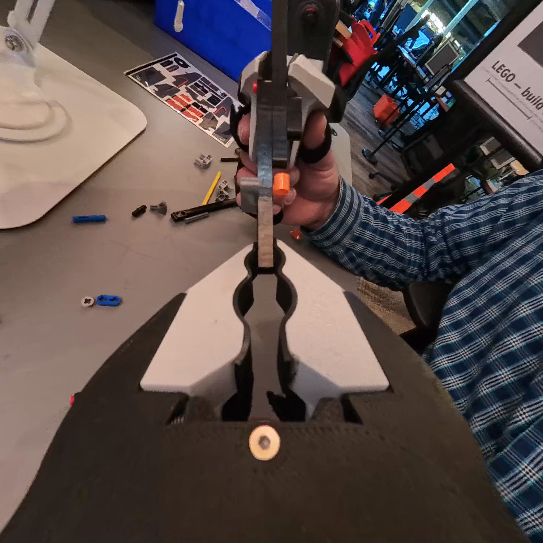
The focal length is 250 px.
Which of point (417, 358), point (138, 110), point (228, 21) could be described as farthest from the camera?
point (228, 21)

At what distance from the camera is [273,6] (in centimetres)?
11.2

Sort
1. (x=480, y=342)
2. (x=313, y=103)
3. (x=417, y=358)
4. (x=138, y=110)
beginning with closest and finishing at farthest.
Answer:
(x=417, y=358), (x=313, y=103), (x=480, y=342), (x=138, y=110)

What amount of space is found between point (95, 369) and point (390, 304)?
72.72 inches

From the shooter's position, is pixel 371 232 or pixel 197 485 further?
pixel 371 232

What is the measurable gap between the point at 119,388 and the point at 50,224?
20.6 cm

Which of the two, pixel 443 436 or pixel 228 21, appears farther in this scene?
pixel 228 21

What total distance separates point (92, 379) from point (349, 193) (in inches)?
11.81

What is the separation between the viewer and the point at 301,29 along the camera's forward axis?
224mm

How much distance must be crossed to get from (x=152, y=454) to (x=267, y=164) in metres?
0.115

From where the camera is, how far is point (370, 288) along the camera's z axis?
172.8 centimetres

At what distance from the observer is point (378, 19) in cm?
227.3

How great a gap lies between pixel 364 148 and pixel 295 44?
3.390 meters

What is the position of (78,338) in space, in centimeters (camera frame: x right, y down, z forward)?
(-13.5, 4.7, 17.3)

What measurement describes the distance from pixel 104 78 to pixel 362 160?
304.8cm

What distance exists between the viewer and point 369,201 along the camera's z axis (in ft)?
1.123

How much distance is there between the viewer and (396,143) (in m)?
3.971

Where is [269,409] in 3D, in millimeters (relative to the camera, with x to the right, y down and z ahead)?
(-2, 121, 222)

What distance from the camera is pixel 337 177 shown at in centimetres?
27.4

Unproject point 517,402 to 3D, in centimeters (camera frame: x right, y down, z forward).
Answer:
(20.0, 10.5, 20.7)

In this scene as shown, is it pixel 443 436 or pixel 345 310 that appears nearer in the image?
pixel 443 436

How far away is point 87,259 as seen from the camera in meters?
0.199

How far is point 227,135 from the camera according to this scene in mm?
388
